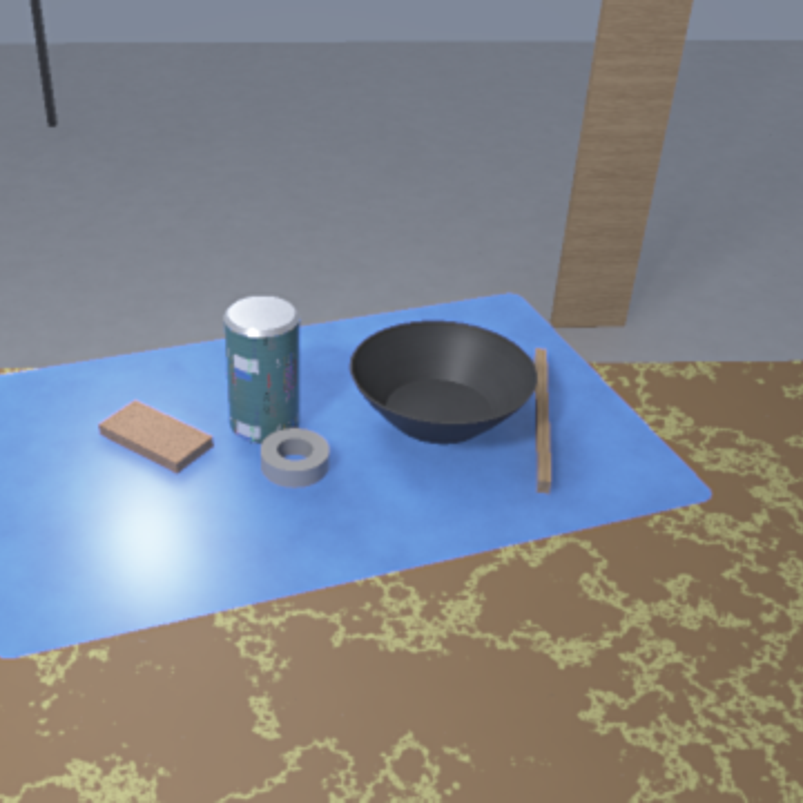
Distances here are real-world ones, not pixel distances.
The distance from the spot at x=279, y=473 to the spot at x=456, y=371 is 0.232 m.
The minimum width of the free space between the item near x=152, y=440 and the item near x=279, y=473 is 0.048 m.
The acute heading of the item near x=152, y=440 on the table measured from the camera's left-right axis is 32°.
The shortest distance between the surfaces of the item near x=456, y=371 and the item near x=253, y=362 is 0.046 m.
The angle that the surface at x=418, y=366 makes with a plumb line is 41°.
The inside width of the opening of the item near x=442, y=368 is 0.168 m.
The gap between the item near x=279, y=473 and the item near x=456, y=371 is 0.051 m.
